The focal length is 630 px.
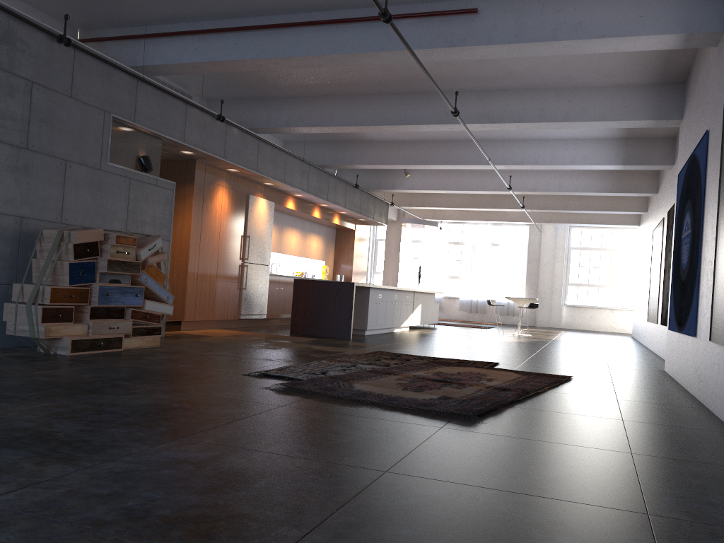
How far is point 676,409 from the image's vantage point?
5264mm

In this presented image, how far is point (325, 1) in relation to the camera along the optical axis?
6875 millimetres

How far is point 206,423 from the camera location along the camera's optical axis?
3.54m

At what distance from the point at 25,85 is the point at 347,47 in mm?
3355

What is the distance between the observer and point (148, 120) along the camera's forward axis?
809 cm

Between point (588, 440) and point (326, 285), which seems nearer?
point (588, 440)

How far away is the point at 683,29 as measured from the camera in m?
5.96

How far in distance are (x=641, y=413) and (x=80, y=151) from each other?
21.0 ft

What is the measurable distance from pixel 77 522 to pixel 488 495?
1529 mm

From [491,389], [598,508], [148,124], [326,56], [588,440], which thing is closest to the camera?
[598,508]

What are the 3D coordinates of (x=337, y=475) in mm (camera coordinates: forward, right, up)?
(2725, -221, -828)

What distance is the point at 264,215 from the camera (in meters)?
11.9

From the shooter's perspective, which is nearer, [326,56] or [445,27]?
[445,27]

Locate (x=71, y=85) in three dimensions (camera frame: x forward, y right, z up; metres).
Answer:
(6.90, -3.49, 2.20)

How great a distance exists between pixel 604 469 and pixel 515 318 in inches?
806

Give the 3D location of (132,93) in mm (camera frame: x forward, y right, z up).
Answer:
(7785, -3186, 2381)

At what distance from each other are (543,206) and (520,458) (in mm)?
15157

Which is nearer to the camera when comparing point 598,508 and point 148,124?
point 598,508

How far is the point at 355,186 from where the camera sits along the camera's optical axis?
14780mm

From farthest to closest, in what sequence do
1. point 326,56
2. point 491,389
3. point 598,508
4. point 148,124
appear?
1. point 148,124
2. point 326,56
3. point 491,389
4. point 598,508

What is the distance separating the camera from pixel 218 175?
10.5m

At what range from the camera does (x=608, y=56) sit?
7.86 m

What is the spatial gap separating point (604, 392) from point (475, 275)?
1778 centimetres
